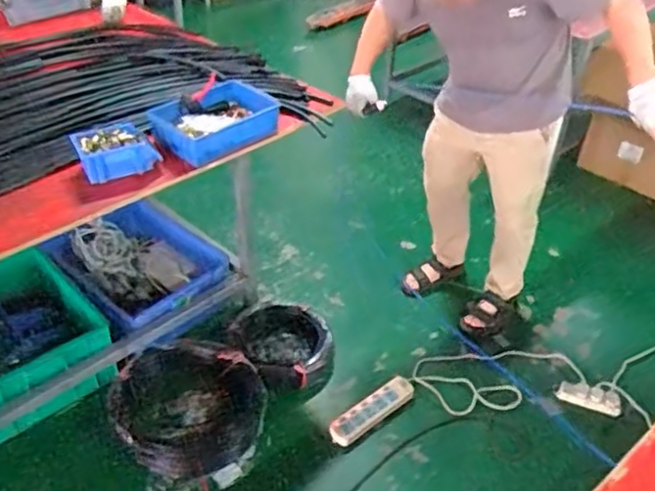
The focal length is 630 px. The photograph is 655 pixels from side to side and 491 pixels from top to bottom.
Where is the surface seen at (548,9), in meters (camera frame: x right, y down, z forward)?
(0.532, -0.569, 1.525)

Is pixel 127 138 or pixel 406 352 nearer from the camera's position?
pixel 127 138

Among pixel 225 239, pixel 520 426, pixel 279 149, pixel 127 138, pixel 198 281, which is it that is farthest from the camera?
pixel 279 149

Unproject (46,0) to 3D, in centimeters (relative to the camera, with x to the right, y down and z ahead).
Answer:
(-101.3, -88.4, 228.6)

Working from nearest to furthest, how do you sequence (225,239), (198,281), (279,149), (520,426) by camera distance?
(520,426) → (198,281) → (225,239) → (279,149)

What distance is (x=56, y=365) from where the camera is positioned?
174.7cm

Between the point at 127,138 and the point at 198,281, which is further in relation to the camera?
the point at 198,281

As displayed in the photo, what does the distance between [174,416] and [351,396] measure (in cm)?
51.4

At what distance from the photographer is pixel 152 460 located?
1.656m

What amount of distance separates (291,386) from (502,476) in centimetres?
63.3

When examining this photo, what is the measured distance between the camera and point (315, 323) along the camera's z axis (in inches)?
80.90

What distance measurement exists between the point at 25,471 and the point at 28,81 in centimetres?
107.5

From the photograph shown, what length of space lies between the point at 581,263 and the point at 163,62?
1.698 meters

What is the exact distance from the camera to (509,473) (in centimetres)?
170.4

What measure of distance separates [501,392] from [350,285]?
659 mm

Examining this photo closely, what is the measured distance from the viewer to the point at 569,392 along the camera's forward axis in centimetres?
189.7

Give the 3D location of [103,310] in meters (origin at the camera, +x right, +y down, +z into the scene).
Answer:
(-0.725, 0.211, 2.050)

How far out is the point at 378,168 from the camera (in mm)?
2727

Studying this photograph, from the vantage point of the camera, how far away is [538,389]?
191.3 centimetres

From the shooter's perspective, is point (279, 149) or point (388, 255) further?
point (279, 149)

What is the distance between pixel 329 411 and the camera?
1.838 metres

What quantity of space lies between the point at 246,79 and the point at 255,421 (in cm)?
98.1

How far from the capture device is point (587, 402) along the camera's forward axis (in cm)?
187.8
